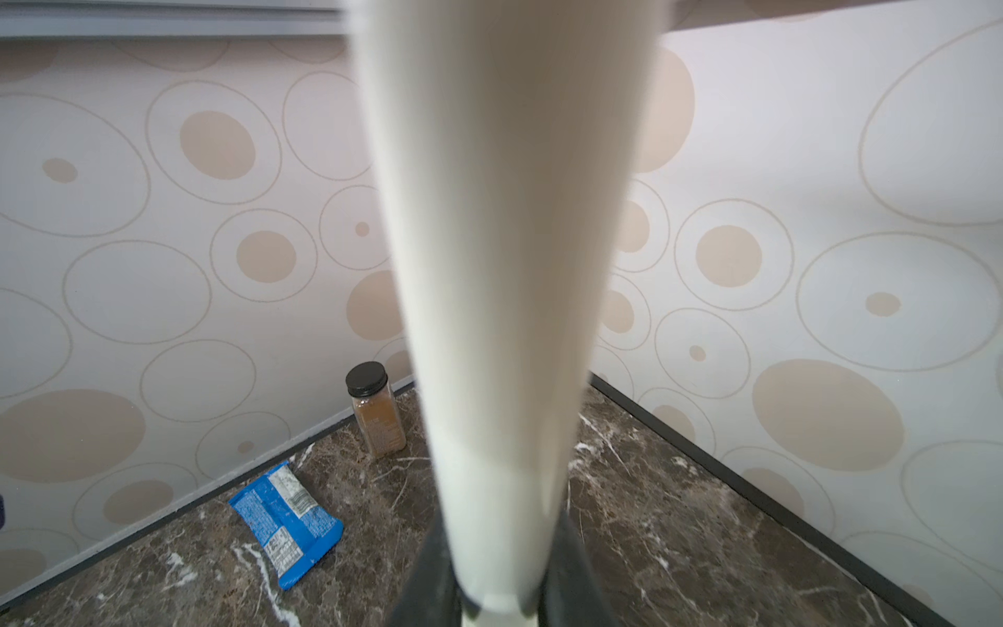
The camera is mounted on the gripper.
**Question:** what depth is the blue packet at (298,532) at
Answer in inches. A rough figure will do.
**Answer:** Roughly 14 inches from the viewpoint.

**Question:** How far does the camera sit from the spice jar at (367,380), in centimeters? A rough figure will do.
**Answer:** The depth is 38 centimeters.

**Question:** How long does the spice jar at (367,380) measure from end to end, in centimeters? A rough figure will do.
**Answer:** I'd guess 11 centimeters.

